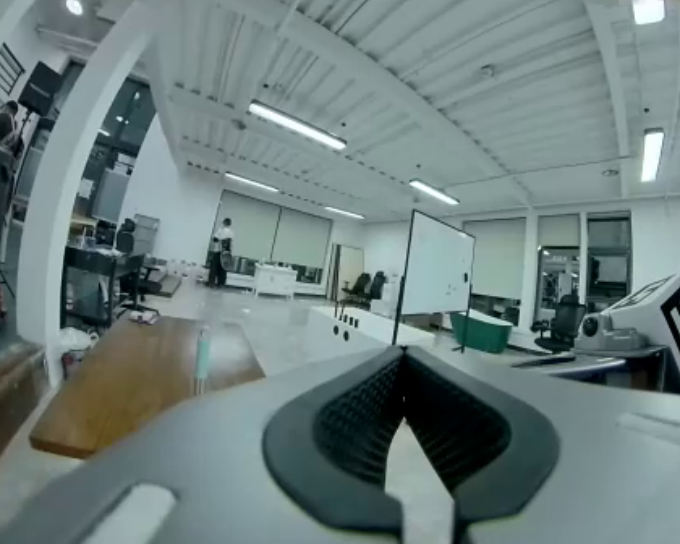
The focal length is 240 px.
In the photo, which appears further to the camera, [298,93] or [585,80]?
[298,93]

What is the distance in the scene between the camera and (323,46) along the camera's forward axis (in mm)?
1376

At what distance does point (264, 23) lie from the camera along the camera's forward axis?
1.190 m

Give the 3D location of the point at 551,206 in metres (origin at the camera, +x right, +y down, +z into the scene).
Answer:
(3.691, -1.058, 3.147)

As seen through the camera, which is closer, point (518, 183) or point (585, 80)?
point (585, 80)

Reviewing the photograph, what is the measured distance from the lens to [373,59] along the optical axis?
5.115 ft

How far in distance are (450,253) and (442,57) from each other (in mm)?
1804

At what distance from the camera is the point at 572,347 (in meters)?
2.310

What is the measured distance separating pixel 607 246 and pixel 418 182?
133.90 inches

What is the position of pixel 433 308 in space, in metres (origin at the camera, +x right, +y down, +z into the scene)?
(0.839, 0.356, 2.138)

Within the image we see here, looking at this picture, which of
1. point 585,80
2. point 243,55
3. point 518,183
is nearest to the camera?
point 585,80

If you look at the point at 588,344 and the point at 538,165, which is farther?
the point at 538,165

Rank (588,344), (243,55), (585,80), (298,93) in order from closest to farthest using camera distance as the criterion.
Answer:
(588,344)
(585,80)
(243,55)
(298,93)

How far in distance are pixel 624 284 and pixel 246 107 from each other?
6.188 metres

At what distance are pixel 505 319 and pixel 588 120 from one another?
11.784 ft

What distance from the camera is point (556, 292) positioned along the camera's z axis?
3.176 m

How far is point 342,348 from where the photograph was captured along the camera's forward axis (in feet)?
8.358

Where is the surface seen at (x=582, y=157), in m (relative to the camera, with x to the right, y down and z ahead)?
(2.908, -1.320, 1.811)

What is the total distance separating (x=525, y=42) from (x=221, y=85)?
309.4 cm

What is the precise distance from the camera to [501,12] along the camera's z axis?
75.8 centimetres

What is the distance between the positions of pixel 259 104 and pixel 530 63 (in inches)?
98.70

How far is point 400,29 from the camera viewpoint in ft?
3.931

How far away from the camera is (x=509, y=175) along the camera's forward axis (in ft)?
8.724
